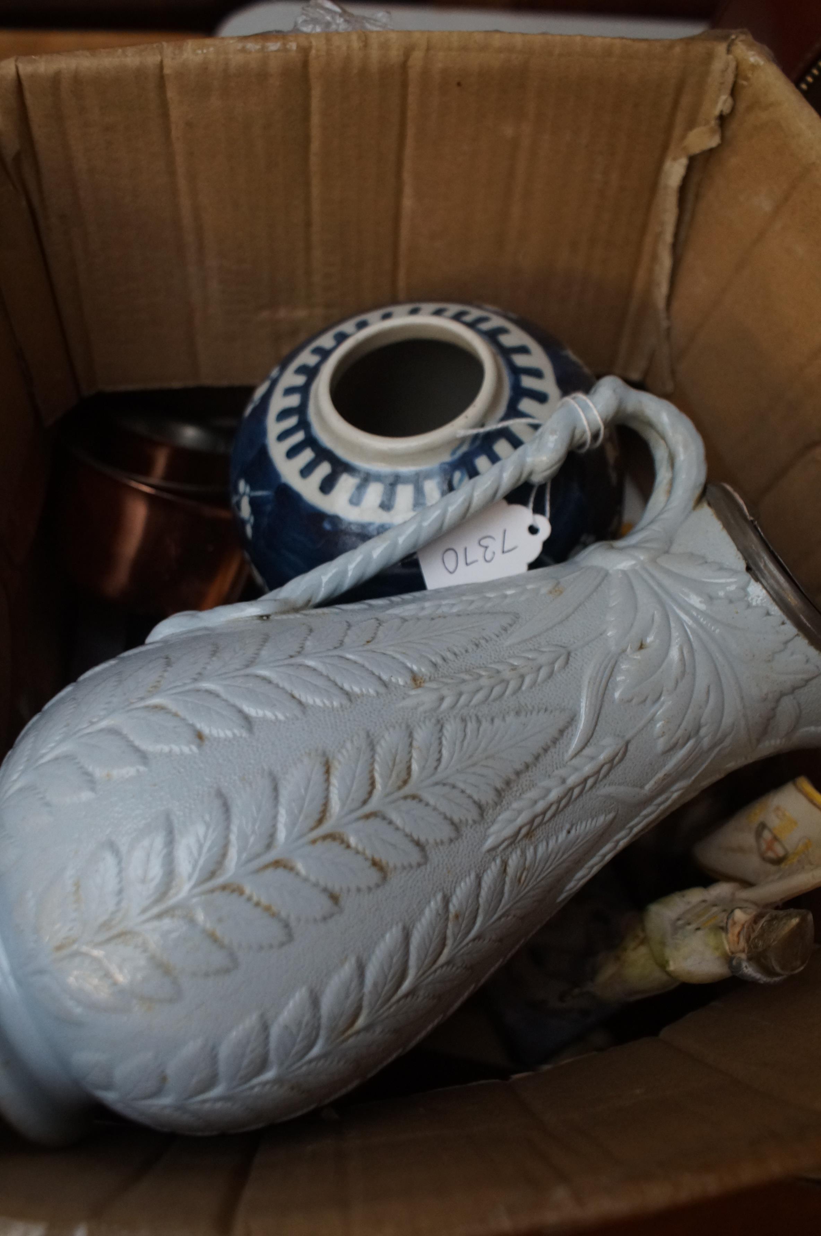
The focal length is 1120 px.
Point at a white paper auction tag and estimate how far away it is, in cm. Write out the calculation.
Pixel: (485, 546)
Endpoints: (422, 571), (549, 522)
Size in pixels = √((549 - 422)² + (571 - 522)²) = 136 px
Real size ≈ 4.0 cm
Distance from the camera = focal length · real size / size in pixels = 1120 · 4.0 / 136 = 32.9 cm
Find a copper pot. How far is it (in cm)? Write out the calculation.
Pixel: (145, 540)
Endpoints: (61, 498), (241, 590)
Size in pixels = √((241 - 61)² + (590 - 498)²) = 202 px
Real size ≈ 7.9 cm
Distance from the camera = focal length · real size / size in pixels = 1120 · 7.9 / 202 = 43.8 cm
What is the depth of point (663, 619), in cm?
30.0
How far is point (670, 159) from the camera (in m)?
0.397
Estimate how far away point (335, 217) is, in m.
0.411
